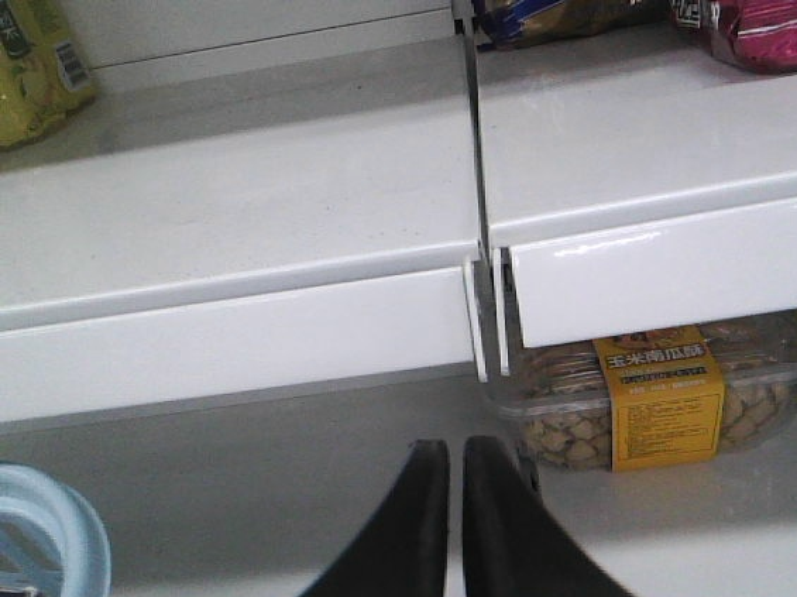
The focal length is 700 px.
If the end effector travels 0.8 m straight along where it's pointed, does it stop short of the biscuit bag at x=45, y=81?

no

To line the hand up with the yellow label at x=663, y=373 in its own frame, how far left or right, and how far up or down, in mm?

To center the yellow label at x=663, y=373 on the tool axis, the gripper moves 141 mm right and 127 mm down.

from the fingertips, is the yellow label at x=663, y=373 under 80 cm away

yes

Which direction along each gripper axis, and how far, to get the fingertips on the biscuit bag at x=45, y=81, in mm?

In the gripper's own frame, the offset from the fingertips to the biscuit bag at x=45, y=81 is 243 mm left, 49 mm up and 357 mm forward.

